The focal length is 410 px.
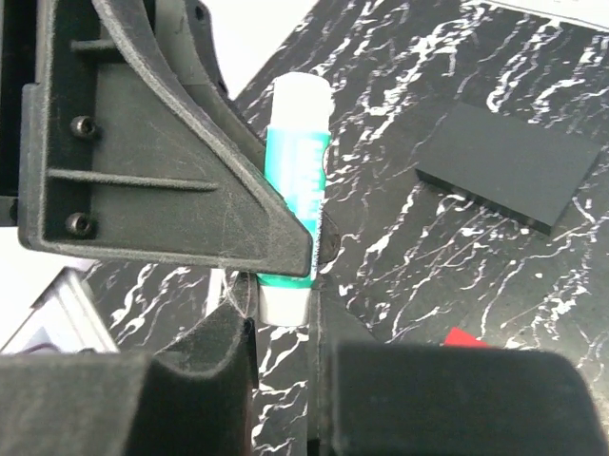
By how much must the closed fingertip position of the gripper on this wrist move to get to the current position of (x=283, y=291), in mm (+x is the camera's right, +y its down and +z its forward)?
(-1, 0, -22)

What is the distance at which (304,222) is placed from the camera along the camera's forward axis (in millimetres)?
124

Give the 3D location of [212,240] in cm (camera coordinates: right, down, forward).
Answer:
(-2.8, 0.4, 12.6)

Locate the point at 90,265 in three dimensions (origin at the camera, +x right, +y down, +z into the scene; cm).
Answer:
(-36.9, 6.5, 71.5)

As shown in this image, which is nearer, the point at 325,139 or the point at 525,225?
the point at 325,139

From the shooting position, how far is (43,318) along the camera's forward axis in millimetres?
709

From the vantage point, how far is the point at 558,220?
402 mm

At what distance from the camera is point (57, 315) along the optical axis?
695 millimetres

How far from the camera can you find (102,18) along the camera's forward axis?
4.64 inches

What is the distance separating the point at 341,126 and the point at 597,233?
0.335 meters

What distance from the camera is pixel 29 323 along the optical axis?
0.722 m

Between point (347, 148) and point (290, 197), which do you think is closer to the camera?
point (290, 197)

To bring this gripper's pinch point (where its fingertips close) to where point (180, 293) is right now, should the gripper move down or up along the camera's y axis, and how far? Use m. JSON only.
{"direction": "down", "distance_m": 0.075}

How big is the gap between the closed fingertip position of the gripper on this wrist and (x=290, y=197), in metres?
0.038

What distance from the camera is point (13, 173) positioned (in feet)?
0.417

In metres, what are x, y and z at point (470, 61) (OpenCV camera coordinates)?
(0.216, -0.218, 0.533)

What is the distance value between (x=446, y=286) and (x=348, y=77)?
34.8 cm

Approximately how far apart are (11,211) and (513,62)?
1.813 feet

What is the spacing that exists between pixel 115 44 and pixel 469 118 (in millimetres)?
439

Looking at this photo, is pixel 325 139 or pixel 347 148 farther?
pixel 347 148

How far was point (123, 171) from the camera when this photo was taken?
133 mm

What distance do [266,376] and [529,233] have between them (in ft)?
1.088

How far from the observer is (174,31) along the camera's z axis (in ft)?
0.499

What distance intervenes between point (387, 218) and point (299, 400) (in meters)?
0.234

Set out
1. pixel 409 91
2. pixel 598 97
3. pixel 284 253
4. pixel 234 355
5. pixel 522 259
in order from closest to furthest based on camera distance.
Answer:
pixel 234 355, pixel 284 253, pixel 522 259, pixel 598 97, pixel 409 91

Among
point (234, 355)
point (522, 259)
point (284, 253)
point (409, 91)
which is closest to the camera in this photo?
point (234, 355)

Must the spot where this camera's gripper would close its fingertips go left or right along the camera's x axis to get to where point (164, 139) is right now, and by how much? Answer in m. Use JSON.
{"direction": "left", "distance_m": 0.038}
